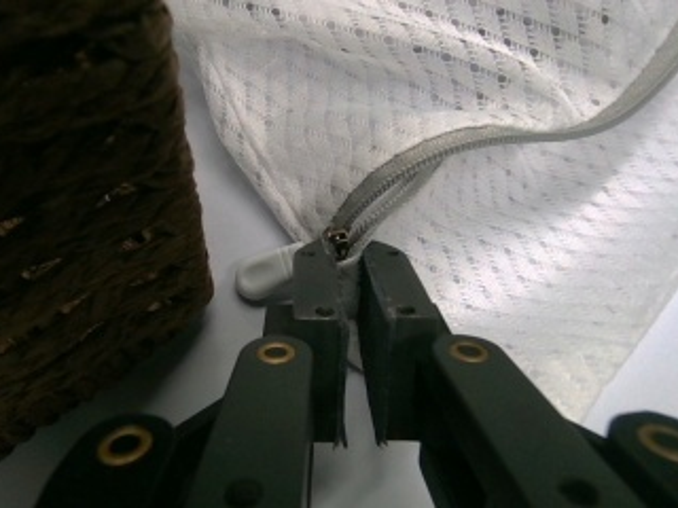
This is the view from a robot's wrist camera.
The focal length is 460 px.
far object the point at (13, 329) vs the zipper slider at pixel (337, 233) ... The zipper slider at pixel (337, 233).
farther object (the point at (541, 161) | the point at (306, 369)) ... The point at (541, 161).
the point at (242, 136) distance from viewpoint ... 11.0cm.
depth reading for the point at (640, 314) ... 11.1cm.
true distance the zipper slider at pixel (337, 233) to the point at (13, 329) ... 6.2cm.
